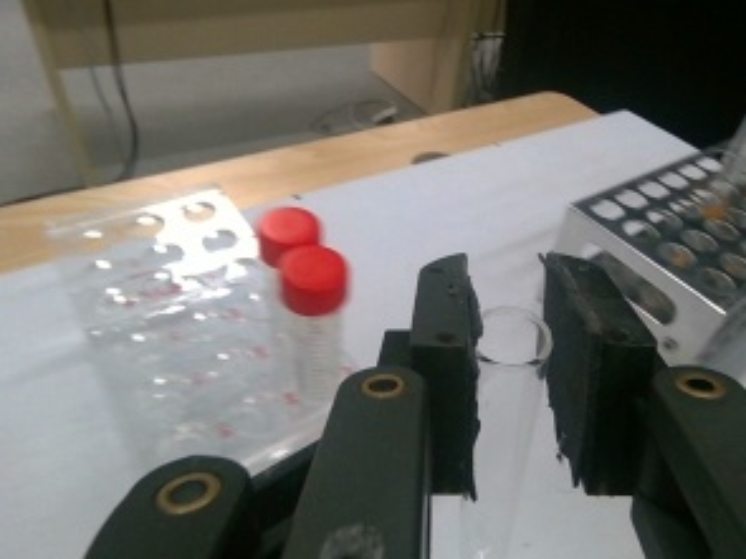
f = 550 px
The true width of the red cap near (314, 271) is 1.8 cm.
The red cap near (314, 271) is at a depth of 16.0 cm.
